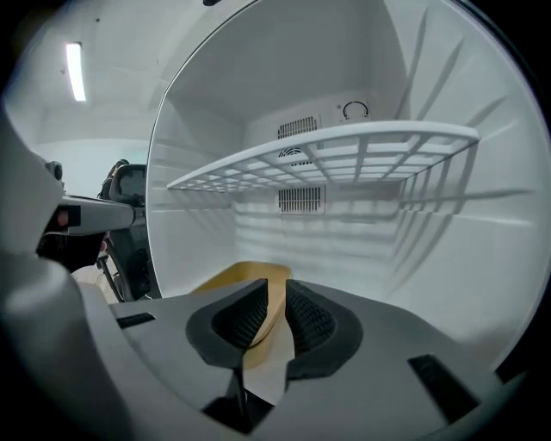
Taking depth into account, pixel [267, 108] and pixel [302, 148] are 26.8 cm apart.
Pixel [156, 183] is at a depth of 17.7 cm.
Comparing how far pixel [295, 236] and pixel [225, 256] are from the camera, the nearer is pixel [295, 236].
